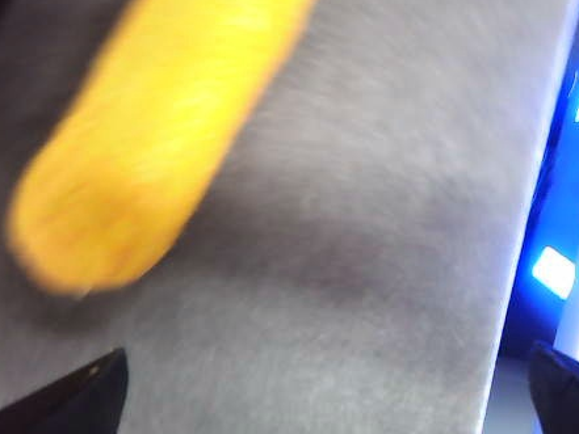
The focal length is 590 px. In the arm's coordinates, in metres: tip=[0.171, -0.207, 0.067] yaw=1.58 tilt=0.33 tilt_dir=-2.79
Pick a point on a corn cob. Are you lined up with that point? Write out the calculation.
Corn cob: pixel (163, 116)
Where the gripper would land: (352, 321)
Gap right in the image ≈ -0.047 m
Gap up in the image ≈ 0.061 m
Image right, in the arm's axes = (cos(yaw), sin(yaw)) = (cos(1.58), sin(1.58)) = (-0.009, 1.000)
Image up, in the arm's axes = (-sin(yaw), cos(yaw)) = (-1.000, -0.009)
Move = gap right * image right + gap up * image up = -0.047 * (-0.009, 1.000) + 0.061 * (-1.000, -0.009) = (-0.061, -0.048) m
New position = tip + move = (0.171, -0.207) + (-0.061, -0.048) = (0.110, -0.255) m
Distance to move = sqrt((-0.061)^2 + (-0.048)^2) = 0.078 m
Lined up (within 0.02 m)? 0.078 >= 0.02, so no
